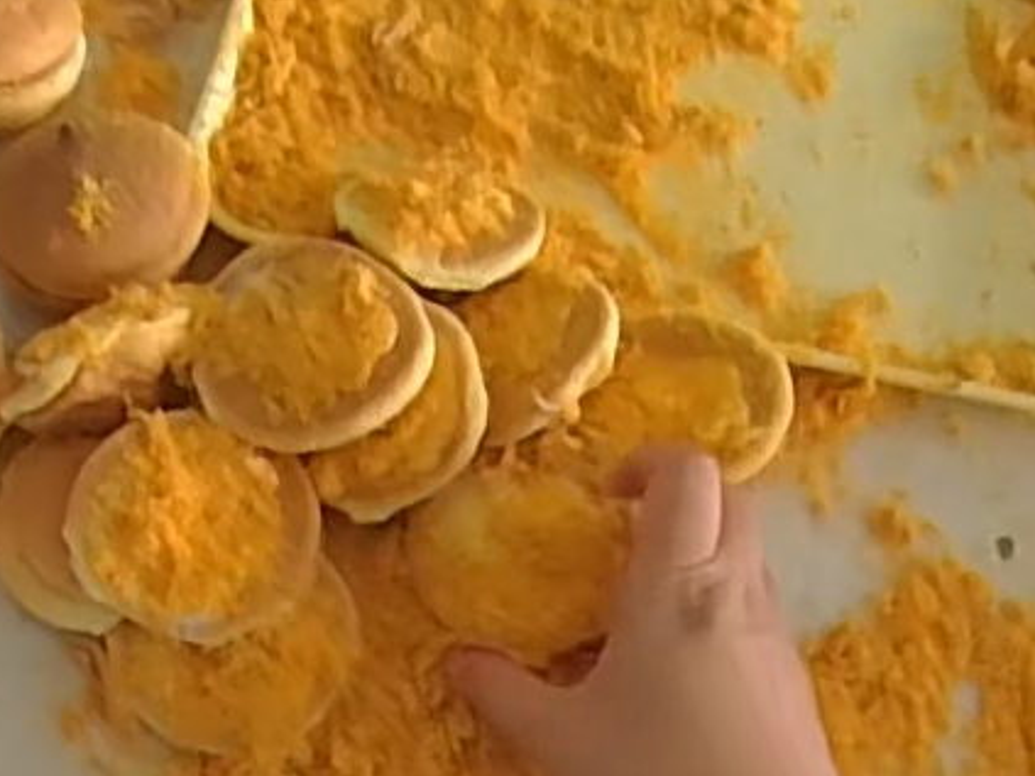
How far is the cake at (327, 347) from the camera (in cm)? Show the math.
Edge pixels: (191, 347), (435, 347)
Physical size ≈ 8.3 cm
Apparent size = 435 − 191 = 244 px
Focal length ≈ 1370 px
Distance = focal length × physical size / apparent size = 1370 × 8.3 / 244 = 46.6 cm
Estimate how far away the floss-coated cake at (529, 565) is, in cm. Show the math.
Edge pixels: (403, 551), (628, 551)
Physical size ≈ 7.7 cm
Apparent size = 628 − 403 = 225 px
Distance = focal length × physical size / apparent size = 1370 × 7.7 / 225 = 46.9 cm
